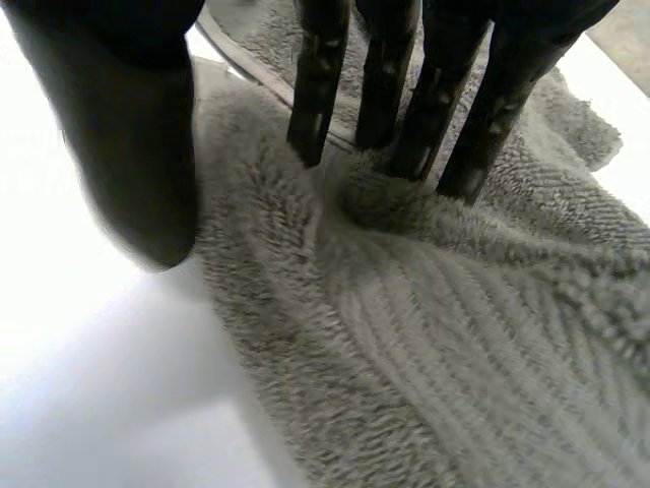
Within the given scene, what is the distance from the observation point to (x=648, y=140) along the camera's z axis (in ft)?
1.446
